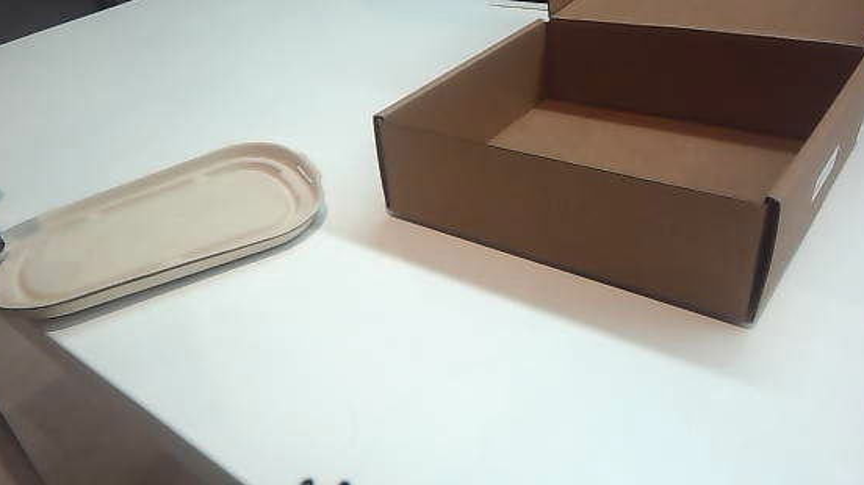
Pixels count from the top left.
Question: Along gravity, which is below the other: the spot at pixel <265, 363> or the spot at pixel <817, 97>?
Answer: The spot at pixel <265, 363>

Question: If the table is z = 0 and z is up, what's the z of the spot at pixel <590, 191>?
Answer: 5.1 cm

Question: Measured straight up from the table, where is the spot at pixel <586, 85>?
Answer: 1.6 cm

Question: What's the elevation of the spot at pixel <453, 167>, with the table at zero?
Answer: 4.5 cm

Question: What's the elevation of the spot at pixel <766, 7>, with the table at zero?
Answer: 6.2 cm

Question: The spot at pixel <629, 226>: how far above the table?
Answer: 3.7 cm

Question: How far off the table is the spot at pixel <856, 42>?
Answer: 6.2 cm

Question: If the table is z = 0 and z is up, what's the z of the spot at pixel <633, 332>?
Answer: 0.0 cm

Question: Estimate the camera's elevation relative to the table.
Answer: 22.0 cm

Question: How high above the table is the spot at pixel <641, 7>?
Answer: 6.1 cm

